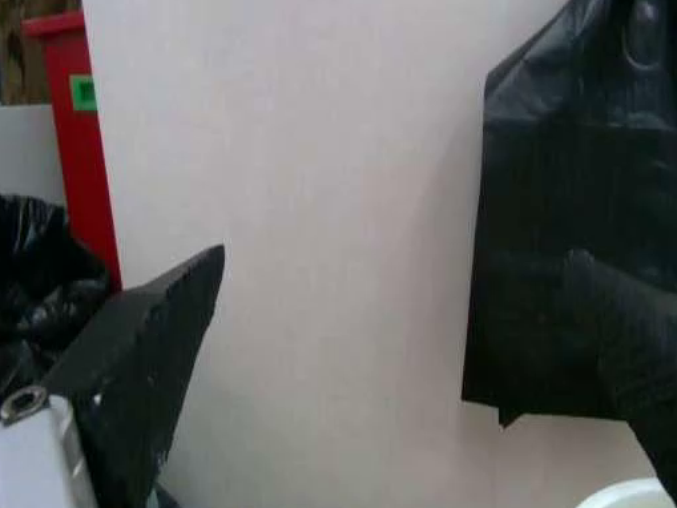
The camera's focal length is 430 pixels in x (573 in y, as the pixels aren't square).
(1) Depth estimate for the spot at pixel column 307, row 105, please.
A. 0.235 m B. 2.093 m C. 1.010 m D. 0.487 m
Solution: D.
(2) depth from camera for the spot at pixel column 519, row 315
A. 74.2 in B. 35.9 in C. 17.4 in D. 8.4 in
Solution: C.
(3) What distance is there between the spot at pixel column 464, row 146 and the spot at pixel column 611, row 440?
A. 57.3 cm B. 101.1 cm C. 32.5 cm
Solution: C.
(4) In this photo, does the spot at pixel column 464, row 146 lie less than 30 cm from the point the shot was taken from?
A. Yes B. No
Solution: B.
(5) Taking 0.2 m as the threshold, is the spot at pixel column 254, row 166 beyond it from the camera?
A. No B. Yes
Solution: B.
